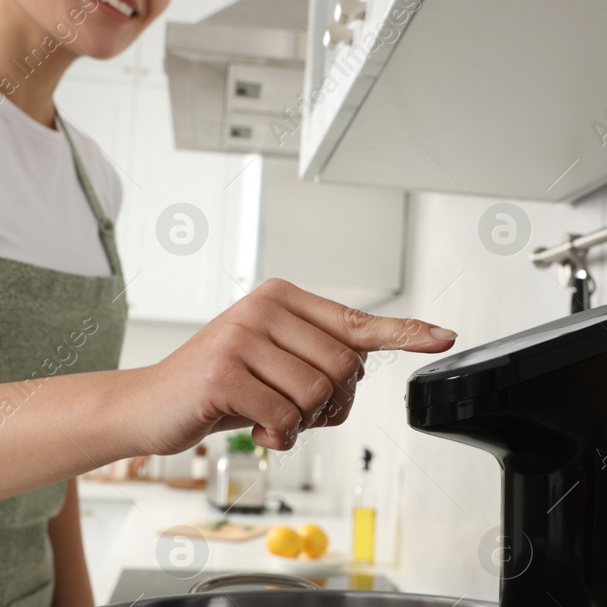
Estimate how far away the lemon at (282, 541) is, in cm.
177.1
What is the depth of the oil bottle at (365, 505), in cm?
188.8
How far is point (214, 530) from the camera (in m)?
2.13
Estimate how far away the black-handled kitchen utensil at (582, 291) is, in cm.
82.9
